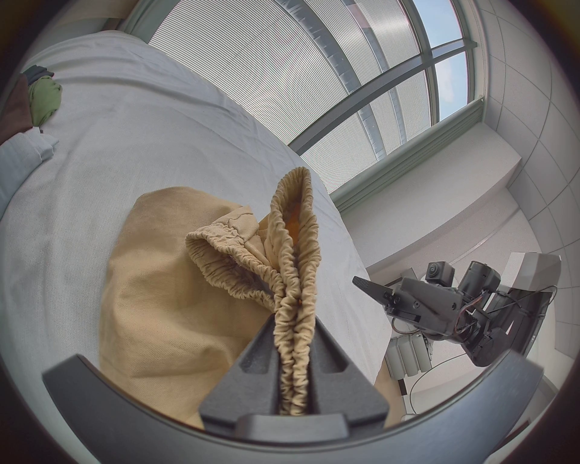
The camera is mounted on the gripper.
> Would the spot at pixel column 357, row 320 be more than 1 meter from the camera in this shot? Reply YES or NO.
NO
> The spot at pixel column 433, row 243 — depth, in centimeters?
168.4 centimeters
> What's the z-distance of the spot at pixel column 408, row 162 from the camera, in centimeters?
147.5 centimeters
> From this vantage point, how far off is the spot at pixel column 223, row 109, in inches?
20.3 inches
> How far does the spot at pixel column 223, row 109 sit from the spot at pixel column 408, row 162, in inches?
76.9 inches
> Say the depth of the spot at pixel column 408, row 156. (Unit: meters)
1.392 meters
